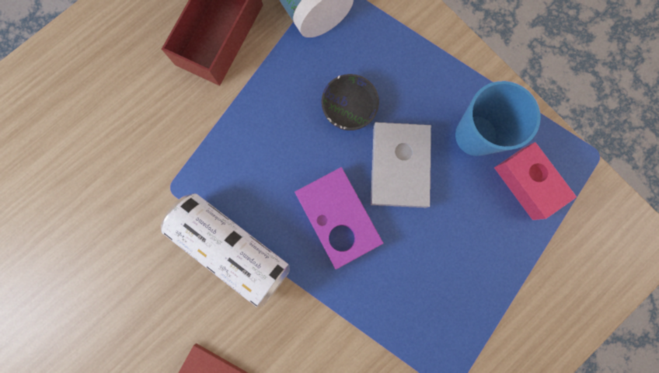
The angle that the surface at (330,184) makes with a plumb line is 90°.
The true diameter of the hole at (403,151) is 2.0 centimeters.
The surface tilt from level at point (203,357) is 1°.
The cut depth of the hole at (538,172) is 1.2 centimeters.
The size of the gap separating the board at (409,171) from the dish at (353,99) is 0.4 centimeters.
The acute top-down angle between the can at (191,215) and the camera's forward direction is 54°.
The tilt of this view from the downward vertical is 8°.
